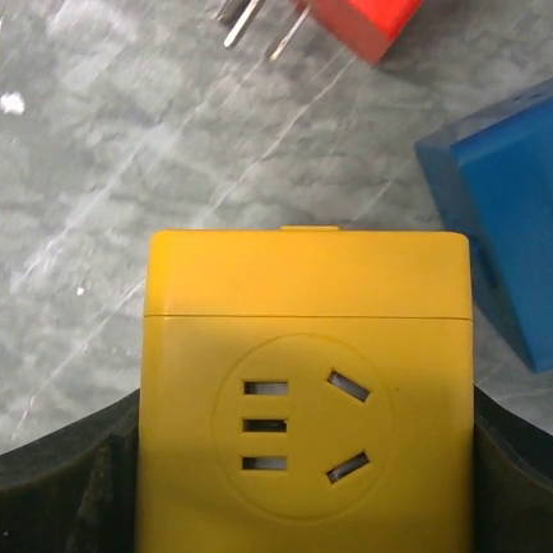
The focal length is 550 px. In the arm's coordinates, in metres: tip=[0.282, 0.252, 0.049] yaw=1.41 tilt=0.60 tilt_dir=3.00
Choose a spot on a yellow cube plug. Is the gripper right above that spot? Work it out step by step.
Yellow cube plug: at (306, 395)
Going straight down, the gripper lands at: (316, 372)
Gap right in the image: about 0.002 m
Gap up in the image: about 0.015 m (measured parallel to the ground, though from here the point appears below the landing spot)
Image right, in the arm's axes = (cos(yaw), sin(yaw)) = (cos(1.41), sin(1.41)) = (0.160, 0.987)
Image up, in the arm's axes = (-sin(yaw), cos(yaw)) = (-0.987, 0.160)
Move = gap right * image right + gap up * image up = 0.002 * (0.160, 0.987) + 0.015 * (-0.987, 0.160) = (-0.014, 0.004) m
New position = tip + move = (0.282, 0.252) + (-0.014, 0.004) = (0.268, 0.256) m
Length of the move = sqrt((-0.014)^2 + 0.004^2) = 0.015 m
Lined up (within 0.02 m)? 0.015 < 0.02, so yes
